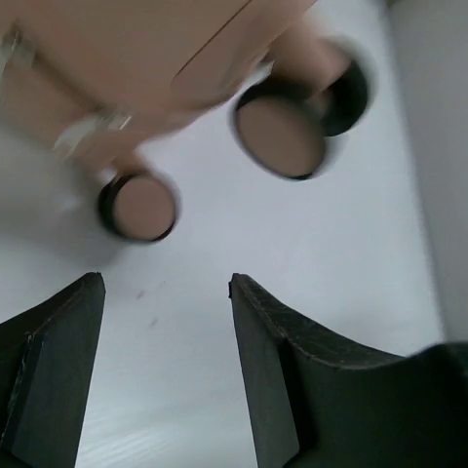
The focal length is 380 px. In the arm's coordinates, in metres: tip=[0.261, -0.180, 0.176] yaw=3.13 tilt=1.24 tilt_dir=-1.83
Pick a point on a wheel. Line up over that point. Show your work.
Wheel: at (136, 205)
Where the gripper would land: (45, 312)
Gap right in the image ~ 0.045 m
Gap up in the image ~ 0.077 m
Image right, in the arm's axes = (cos(yaw), sin(yaw)) = (cos(3.13), sin(3.13)) = (-1.000, 0.012)
Image up, in the arm's axes = (-sin(yaw), cos(yaw)) = (-0.012, -1.000)
Move = gap right * image right + gap up * image up = 0.045 * (-1.000, 0.012) + 0.077 * (-0.012, -1.000) = (-0.046, -0.076) m
Goal = tip + move = (0.261, -0.180) + (-0.046, -0.076) = (0.215, -0.256) m
Length of the move = sqrt((-0.046)**2 + (-0.076)**2) = 0.089 m
Lined up to begin with (within 0.02 m)? 0.089 >= 0.02, so no
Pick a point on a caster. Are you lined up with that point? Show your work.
Caster: at (347, 97)
Where the gripper would land: (45, 312)
Gap right in the image ~ 0.088 m
Gap up in the image ~ 0.099 m
Image right, in the arm's axes = (cos(yaw), sin(yaw)) = (cos(3.13), sin(3.13)) = (-1.000, 0.012)
Image up, in the arm's axes = (-sin(yaw), cos(yaw)) = (-0.012, -1.000)
Move = gap right * image right + gap up * image up = 0.088 * (-1.000, 0.012) + 0.099 * (-0.012, -1.000) = (-0.089, -0.098) m
Goal = tip + move = (0.261, -0.180) + (-0.089, -0.098) = (0.172, -0.278) m
Length of the move = sqrt((-0.089)**2 + (-0.098)**2) = 0.132 m
Lined up (within 0.02 m)? 0.132 >= 0.02, so no
